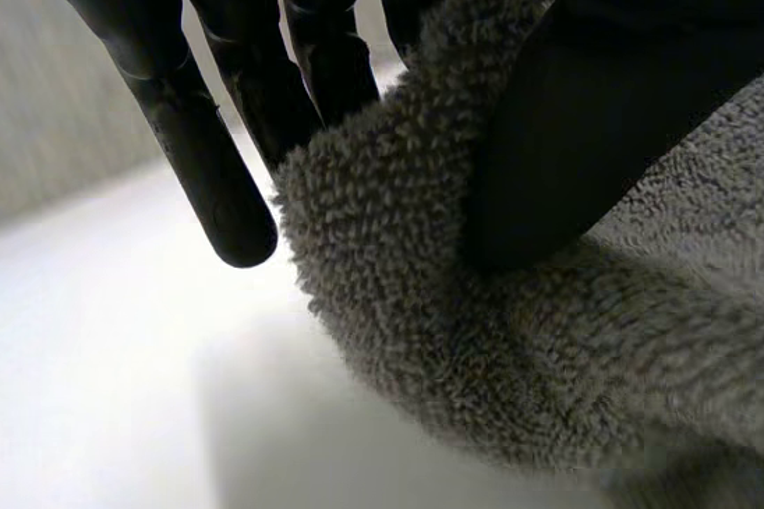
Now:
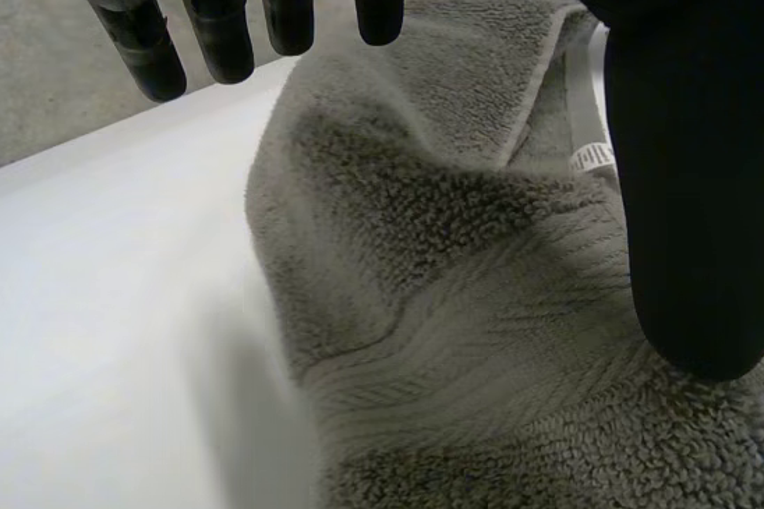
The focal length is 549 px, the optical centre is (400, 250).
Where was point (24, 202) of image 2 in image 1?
[167, 209]
